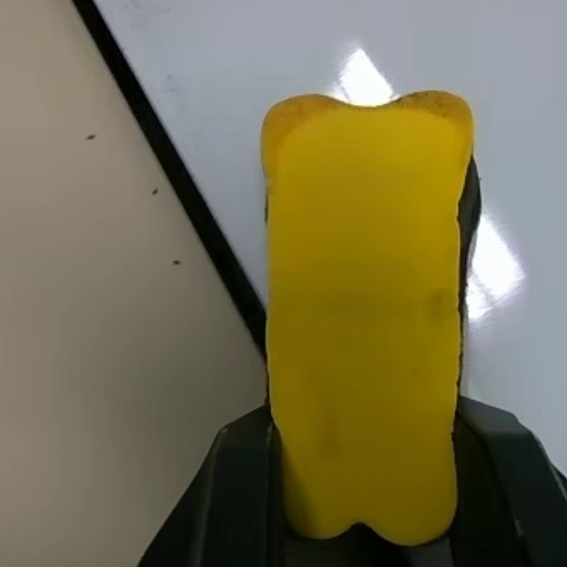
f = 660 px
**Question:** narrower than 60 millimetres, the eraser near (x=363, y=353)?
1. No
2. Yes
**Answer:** 2

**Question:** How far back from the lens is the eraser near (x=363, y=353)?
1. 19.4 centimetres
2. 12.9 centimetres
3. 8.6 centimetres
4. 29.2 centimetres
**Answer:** 3

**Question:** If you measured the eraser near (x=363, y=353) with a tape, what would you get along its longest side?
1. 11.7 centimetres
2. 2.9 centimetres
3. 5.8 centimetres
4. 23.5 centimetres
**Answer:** 3

